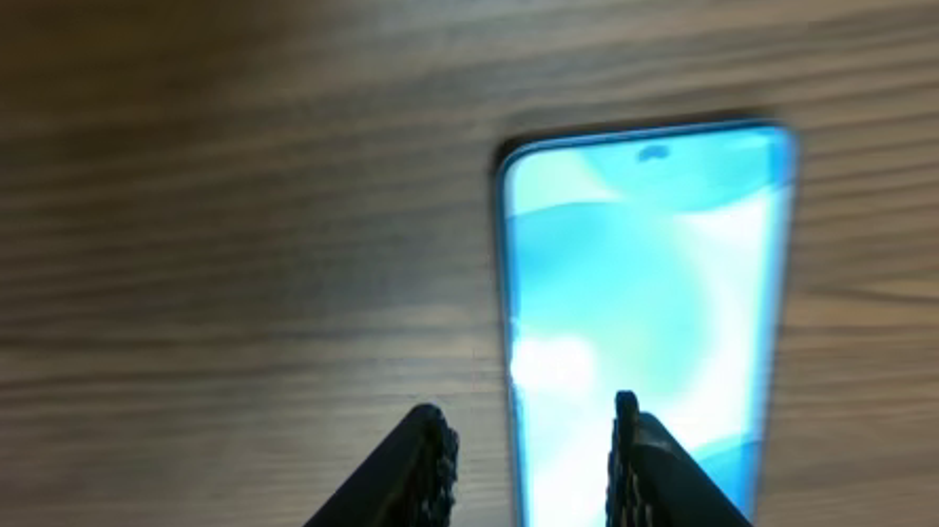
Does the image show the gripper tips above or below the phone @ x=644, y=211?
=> Below.
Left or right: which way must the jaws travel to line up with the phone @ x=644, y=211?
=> Right.
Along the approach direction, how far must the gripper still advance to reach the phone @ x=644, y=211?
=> Approx. 3.3 in.
